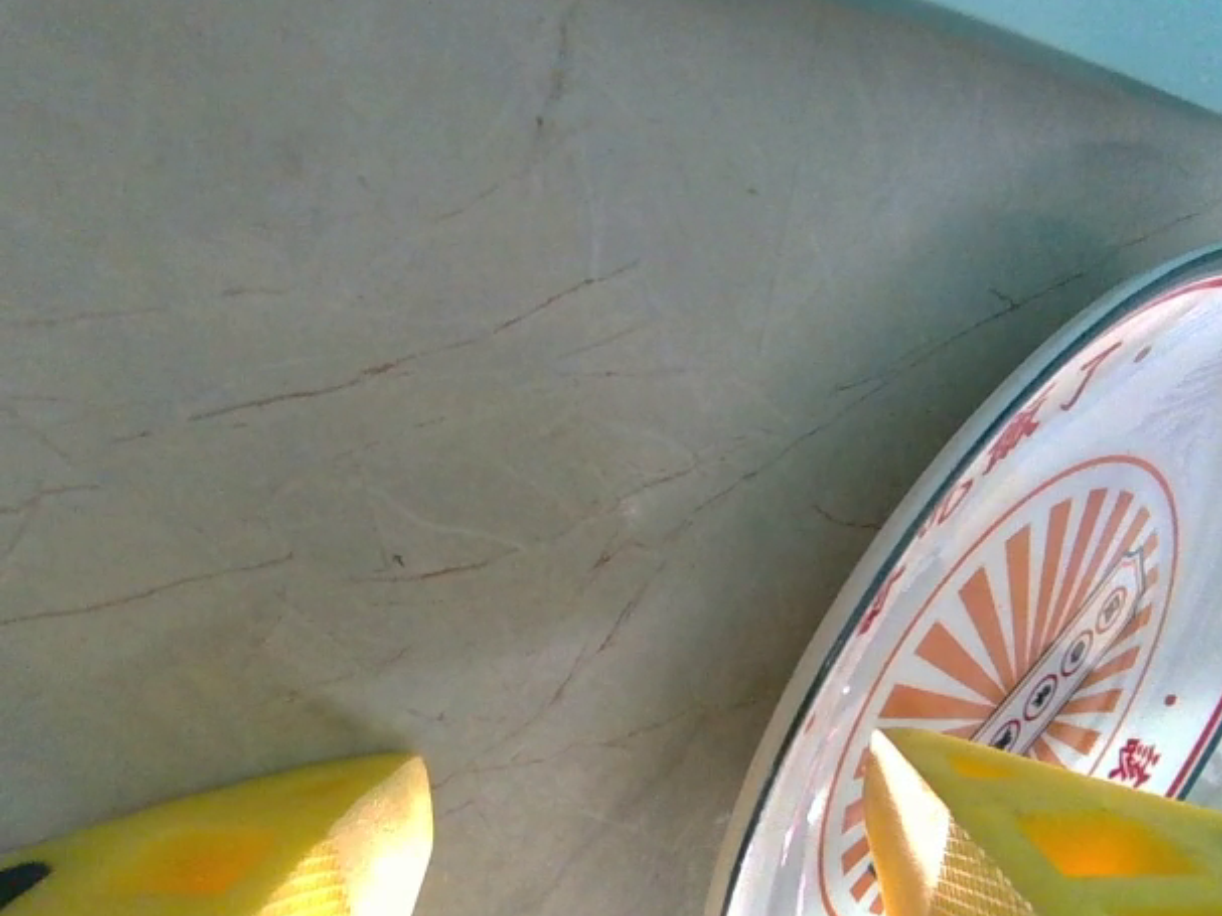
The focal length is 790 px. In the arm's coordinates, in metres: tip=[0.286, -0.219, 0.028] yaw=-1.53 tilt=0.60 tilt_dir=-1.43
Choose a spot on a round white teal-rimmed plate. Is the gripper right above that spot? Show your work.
Round white teal-rimmed plate: at (1067, 600)
Where the gripper would land: (590, 722)
Offset right in the picture ≈ 0.107 m
Offset up in the picture ≈ -0.017 m (as if seen from straight overhead; perspective puts the point's pixel above the landing spot)
Picture right, in the arm's axes = (cos(yaw), sin(yaw)) = (cos(-1.53), sin(-1.53)) = (0.041, -0.999)
Picture up, in the arm's axes = (-sin(yaw), cos(yaw)) = (0.999, 0.041)
Move = offset right * picture right + offset up * picture up = 0.107 * (0.041, -0.999) + (-0.017) * (0.999, 0.041) = (-0.013, -0.108) m
New position = tip + move = (0.286, -0.219) + (-0.013, -0.108) = (0.273, -0.327) m
Length of the move = sqrt((-0.013)^2 + (-0.108)^2) = 0.109 m
Lined up (within 0.02 m)? 0.109 >= 0.02, so no
